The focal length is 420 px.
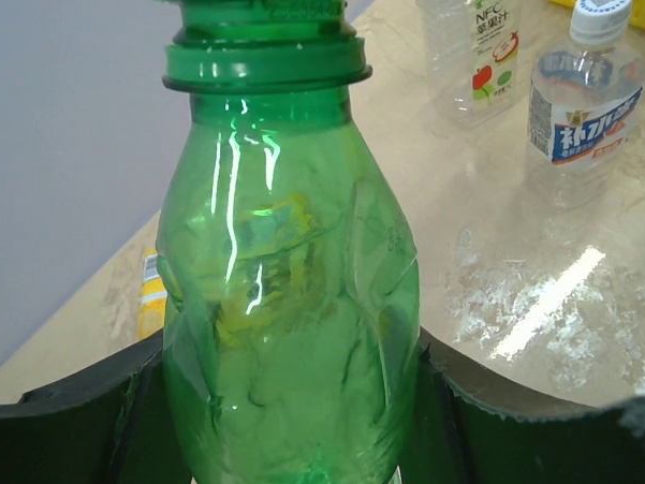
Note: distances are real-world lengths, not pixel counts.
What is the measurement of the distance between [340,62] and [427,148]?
0.448 m

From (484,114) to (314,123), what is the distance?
45.4 centimetres

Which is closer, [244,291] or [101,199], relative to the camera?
[244,291]

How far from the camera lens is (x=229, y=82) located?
0.213 ft

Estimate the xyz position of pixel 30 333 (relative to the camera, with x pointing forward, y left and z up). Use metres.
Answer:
(0.596, 0.422, -0.132)

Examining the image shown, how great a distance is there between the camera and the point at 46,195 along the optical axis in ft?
1.682

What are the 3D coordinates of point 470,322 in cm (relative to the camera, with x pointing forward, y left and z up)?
(38.7, -13.7, -7.5)

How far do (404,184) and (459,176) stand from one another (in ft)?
0.202

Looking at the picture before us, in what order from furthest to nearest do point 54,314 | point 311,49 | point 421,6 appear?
1. point 54,314
2. point 421,6
3. point 311,49

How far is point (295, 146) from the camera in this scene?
2.73 inches

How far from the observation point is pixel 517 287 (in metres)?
0.385

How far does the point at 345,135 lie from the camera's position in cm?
7.3

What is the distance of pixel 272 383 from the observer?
6.8 centimetres

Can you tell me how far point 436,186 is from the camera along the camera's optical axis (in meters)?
0.464

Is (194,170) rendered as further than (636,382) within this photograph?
No

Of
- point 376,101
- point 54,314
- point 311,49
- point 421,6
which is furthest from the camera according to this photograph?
point 54,314

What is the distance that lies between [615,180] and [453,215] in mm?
152

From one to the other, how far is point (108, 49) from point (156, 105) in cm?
8.3

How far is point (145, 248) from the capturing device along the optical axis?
58.8cm

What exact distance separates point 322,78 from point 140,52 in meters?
0.518

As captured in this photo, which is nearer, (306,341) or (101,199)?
(306,341)

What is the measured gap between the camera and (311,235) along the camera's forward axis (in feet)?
0.230

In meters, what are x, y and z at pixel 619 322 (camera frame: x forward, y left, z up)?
(0.344, -0.247, -0.067)
